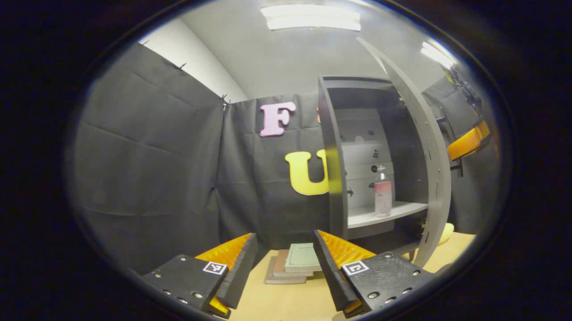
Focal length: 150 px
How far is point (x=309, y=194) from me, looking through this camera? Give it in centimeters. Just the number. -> 86.4
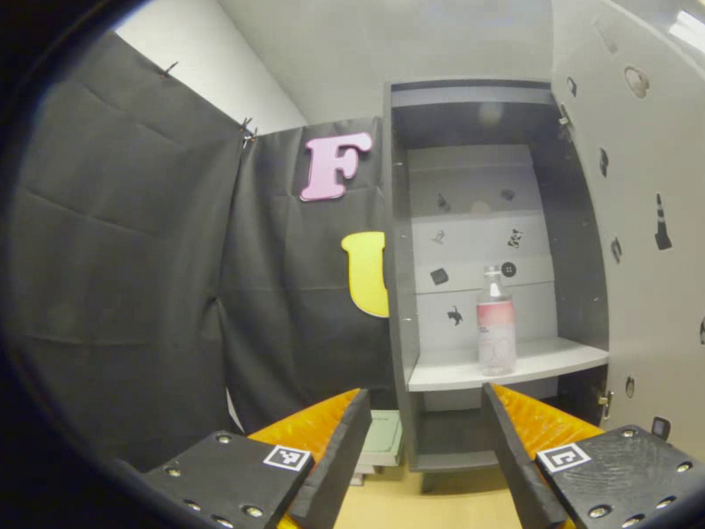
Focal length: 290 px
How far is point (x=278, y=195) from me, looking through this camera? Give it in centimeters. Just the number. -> 111.6
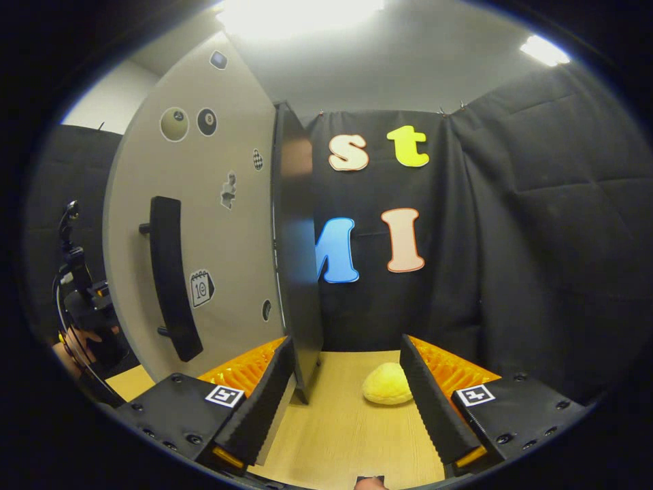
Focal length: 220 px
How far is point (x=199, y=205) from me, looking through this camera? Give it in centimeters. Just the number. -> 21.5
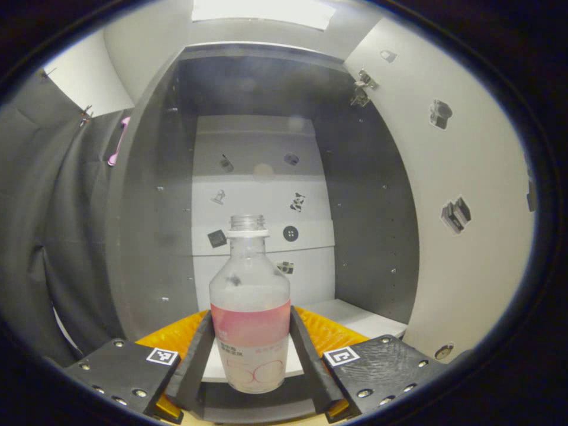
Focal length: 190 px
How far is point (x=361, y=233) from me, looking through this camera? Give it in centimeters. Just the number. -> 38.6
